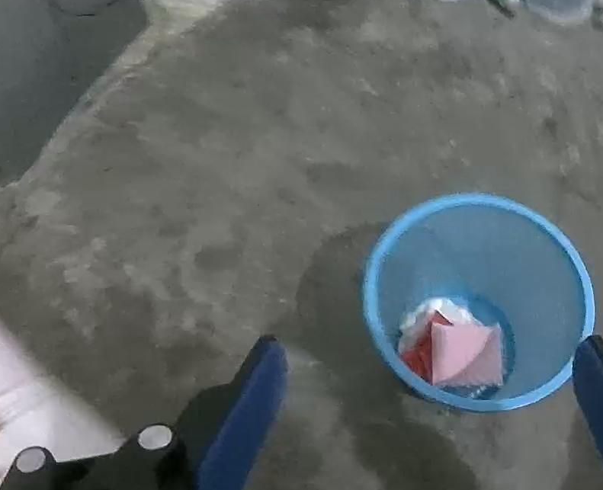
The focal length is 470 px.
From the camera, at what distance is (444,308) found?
665 millimetres

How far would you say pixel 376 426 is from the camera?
630mm

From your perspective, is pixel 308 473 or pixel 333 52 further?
pixel 333 52

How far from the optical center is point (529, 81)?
3.002 feet

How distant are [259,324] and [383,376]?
20.5 centimetres

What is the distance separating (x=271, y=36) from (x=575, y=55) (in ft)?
2.50

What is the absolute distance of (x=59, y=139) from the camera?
3.256 feet

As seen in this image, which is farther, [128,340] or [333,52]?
[333,52]

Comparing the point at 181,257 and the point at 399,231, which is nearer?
the point at 399,231

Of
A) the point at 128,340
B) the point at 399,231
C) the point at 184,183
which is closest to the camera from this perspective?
the point at 399,231

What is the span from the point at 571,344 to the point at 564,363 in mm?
34

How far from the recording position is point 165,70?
3.464 feet

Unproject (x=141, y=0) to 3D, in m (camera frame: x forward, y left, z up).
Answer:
(1.081, 0.463, 0.623)

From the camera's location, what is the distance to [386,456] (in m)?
0.61

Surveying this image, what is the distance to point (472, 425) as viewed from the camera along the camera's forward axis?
0.61 meters

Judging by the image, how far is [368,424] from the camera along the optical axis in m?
0.63

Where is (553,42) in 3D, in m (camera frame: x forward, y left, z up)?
(0.982, -0.613, 0.521)

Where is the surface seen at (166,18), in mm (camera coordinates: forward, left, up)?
(1158, 405, 603)

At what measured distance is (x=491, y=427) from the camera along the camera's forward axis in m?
0.60

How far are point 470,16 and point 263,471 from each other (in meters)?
1.12

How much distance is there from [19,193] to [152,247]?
1.378 feet

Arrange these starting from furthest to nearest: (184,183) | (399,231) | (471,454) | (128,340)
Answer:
(184,183)
(128,340)
(471,454)
(399,231)

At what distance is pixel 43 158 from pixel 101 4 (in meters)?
0.38
